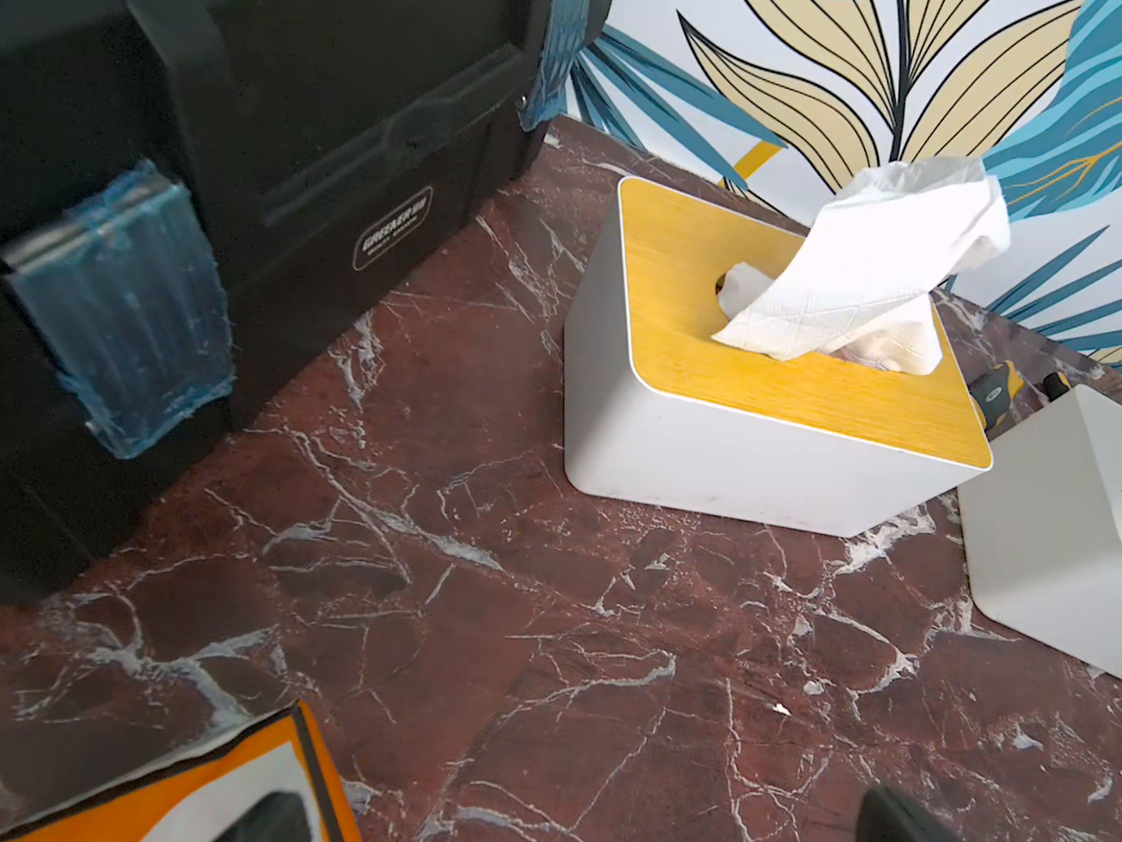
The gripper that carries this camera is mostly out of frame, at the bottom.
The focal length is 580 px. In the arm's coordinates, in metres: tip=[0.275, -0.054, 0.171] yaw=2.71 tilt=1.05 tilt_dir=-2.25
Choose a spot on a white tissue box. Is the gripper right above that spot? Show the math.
White tissue box: at (815, 442)
Going straight down, the gripper lands at: (417, 833)
Error right in the picture ≈ 0.147 m
Error up in the picture ≈ 0.149 m
Picture right, in the arm's axes = (cos(yaw), sin(yaw)) = (cos(2.71), sin(2.71)) = (-0.908, 0.418)
Picture up, in the arm's axes = (-sin(yaw), cos(yaw)) = (-0.418, -0.908)
Move = error right · picture right + error up · picture up = 0.147 · (-0.908, 0.418) + 0.149 · (-0.418, -0.908) = (-0.196, -0.074) m
Goal = tip + move = (0.275, -0.054) + (-0.196, -0.074) = (0.079, -0.128) m
Distance to move = √((-0.196)² + (-0.074)²) = 0.210 m
Lined up (within 0.02 m)? 0.210 ≥ 0.02, so no
